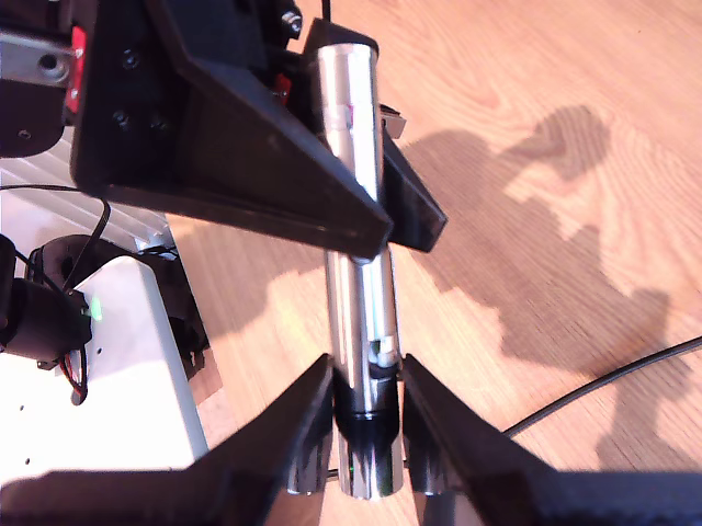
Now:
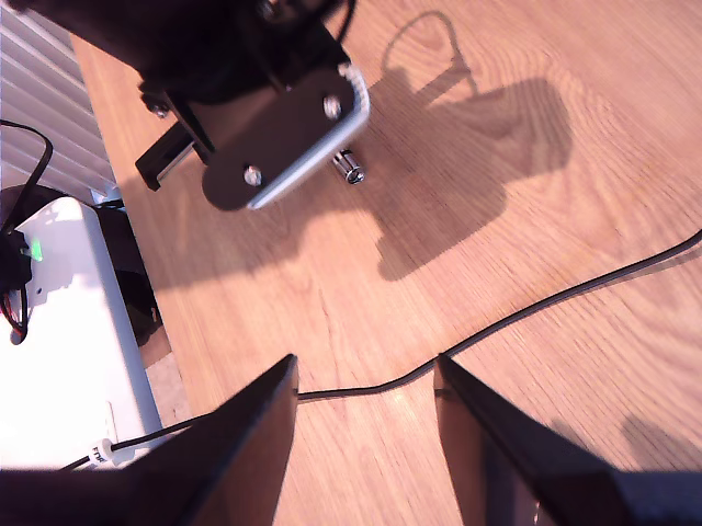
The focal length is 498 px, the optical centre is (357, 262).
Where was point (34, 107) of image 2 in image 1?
hidden
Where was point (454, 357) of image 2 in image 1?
[531, 425]
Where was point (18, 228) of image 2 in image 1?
[77, 287]
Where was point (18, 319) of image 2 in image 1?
[78, 379]
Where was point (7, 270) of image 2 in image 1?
[67, 329]
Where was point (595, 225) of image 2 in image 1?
[675, 285]
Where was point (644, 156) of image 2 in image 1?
out of view
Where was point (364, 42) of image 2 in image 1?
[417, 101]
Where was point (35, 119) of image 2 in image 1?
hidden
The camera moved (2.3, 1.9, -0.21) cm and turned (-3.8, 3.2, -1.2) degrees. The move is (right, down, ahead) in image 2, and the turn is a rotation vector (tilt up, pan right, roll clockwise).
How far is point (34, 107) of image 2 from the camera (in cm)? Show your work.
In image 1: hidden, so can't triangulate
Depth ~ 107.8 cm
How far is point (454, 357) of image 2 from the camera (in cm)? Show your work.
In image 1: (531, 425)
Lens distortion: small
With the camera's turn undone = (531, 425) rotated by (3.8, -3.2, 1.2) degrees = (494, 390)
Shift in x = 494 - 454 = 40 px
Pixels from centre = 494 - 357 = 137 px
Depth = (focal length * move right - pixels from centre * move ahead) / shift = (498 * 2.3 - 137 * (-0.21)) / 40 = (1145.4 - (-28.77)) / 40 = 1174.17 / 40 = 29.4 cm
